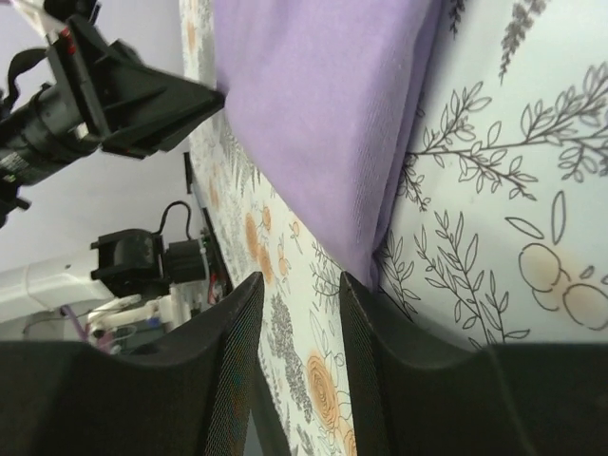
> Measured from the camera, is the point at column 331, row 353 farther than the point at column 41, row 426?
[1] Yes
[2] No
[1] Yes
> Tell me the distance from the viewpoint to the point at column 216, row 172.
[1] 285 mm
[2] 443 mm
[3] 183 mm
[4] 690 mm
[2] 443 mm
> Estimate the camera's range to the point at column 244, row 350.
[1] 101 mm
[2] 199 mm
[1] 101 mm
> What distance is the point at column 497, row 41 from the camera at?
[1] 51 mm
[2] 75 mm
[2] 75 mm
